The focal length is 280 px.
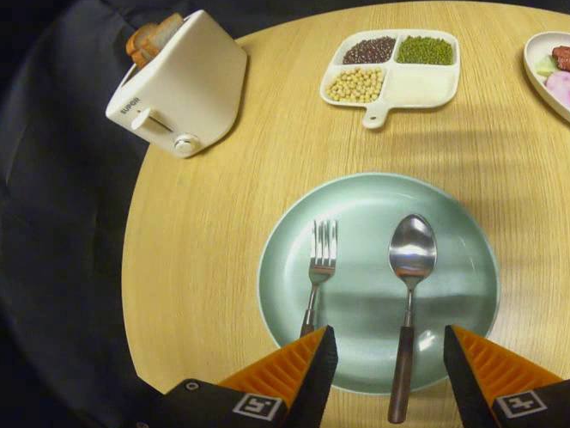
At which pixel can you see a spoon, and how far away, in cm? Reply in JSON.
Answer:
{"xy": [410, 267], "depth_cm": 21.3}

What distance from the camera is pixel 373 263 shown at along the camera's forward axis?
0.781ft

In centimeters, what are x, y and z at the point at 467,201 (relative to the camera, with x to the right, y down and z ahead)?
(16.0, -1.4, 21.2)

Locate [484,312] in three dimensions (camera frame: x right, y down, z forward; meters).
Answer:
(0.147, 0.091, 0.164)

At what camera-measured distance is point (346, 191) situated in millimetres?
255

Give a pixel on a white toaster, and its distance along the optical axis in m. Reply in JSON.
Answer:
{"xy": [182, 91], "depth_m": 0.283}

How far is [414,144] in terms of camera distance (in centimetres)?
25.4

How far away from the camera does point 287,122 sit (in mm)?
350

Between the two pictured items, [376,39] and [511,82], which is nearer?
[511,82]

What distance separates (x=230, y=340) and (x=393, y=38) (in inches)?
19.49

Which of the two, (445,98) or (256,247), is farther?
(256,247)

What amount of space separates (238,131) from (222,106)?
0.05 metres

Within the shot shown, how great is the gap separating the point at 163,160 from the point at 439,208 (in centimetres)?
46.0

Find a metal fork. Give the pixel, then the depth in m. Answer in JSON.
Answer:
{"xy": [322, 259], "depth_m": 0.260}

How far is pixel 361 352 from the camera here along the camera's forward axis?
221 mm

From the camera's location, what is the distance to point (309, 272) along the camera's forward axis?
260mm

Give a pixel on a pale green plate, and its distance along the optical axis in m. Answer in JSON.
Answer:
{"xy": [460, 276], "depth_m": 0.191}

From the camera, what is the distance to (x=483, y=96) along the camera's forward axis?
0.22 m

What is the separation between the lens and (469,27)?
0.834 ft

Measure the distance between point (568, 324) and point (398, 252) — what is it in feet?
0.59

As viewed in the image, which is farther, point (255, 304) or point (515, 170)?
point (255, 304)
